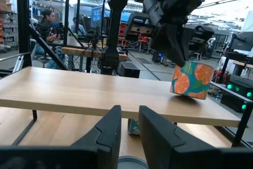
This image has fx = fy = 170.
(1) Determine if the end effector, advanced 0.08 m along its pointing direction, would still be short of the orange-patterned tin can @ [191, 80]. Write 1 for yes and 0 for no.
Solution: 1
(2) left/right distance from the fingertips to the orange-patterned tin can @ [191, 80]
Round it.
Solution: Right: 0.12 m.
